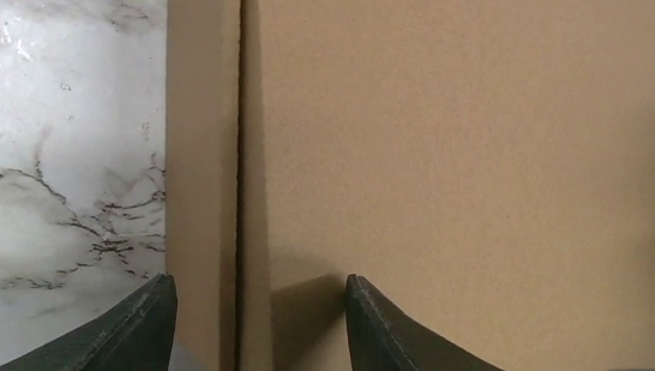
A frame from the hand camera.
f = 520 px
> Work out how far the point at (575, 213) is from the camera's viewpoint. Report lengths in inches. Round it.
9 inches.
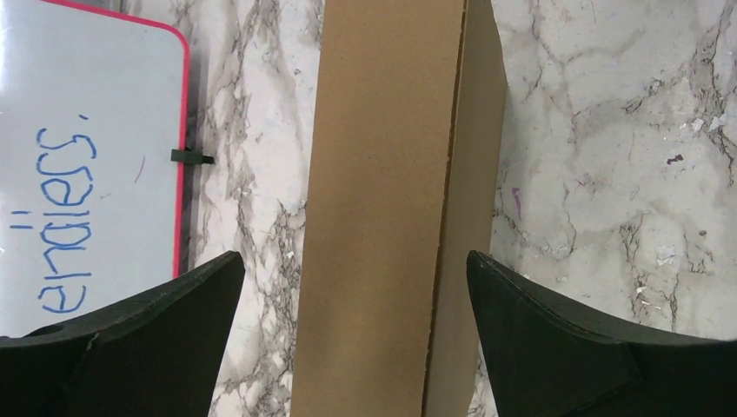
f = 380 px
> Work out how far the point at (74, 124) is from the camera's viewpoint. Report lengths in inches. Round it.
14 inches.
